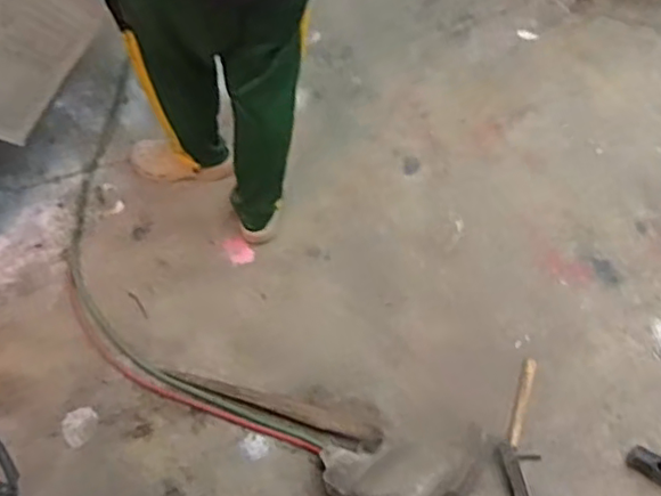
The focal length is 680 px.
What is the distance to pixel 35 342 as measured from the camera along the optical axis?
1553 mm

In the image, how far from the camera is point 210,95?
4.910 ft

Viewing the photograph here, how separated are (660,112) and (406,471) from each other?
49.28 inches

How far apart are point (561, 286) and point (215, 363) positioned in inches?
32.81

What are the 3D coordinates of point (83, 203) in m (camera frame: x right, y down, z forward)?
(-0.623, -0.113, 1.741)

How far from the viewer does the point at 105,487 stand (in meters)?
1.43

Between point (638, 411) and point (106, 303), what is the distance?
1233mm

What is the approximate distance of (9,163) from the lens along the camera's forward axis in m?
1.82

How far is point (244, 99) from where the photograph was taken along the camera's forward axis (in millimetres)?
1405

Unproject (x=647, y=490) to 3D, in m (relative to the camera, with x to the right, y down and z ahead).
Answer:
(0.668, 0.511, 1.402)

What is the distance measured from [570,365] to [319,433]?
58.6cm

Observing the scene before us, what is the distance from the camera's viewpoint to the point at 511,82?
1.92 metres

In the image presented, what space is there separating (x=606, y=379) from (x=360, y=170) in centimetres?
79.6

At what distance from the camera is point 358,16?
2.04 m

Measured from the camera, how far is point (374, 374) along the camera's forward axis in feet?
5.03

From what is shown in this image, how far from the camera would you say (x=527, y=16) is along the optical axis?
78.20 inches

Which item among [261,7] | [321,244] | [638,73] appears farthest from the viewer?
[638,73]

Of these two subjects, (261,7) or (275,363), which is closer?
(261,7)

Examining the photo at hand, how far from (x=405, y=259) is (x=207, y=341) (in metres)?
0.51

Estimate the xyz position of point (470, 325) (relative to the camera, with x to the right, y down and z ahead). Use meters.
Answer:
(0.328, 0.182, 1.577)

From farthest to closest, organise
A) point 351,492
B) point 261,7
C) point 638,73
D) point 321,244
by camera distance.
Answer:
point 638,73 > point 321,244 > point 351,492 > point 261,7

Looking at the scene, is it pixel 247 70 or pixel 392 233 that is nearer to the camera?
pixel 247 70

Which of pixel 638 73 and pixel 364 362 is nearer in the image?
pixel 364 362
